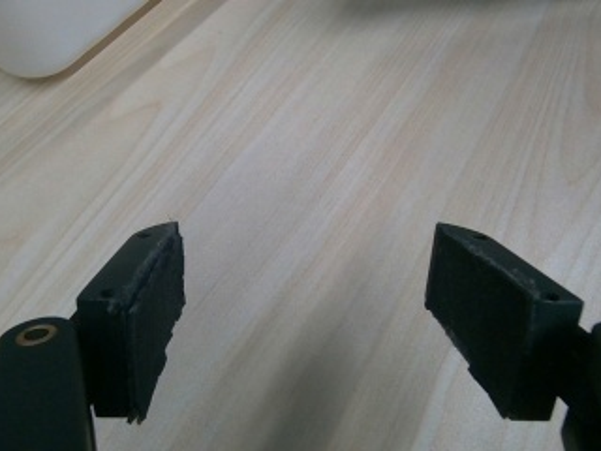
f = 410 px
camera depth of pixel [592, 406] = 6.3 cm
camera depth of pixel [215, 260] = 15.0 cm
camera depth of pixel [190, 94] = 18.5 cm
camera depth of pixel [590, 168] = 17.3 cm
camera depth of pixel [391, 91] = 18.9 cm
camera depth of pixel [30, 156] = 16.7 cm
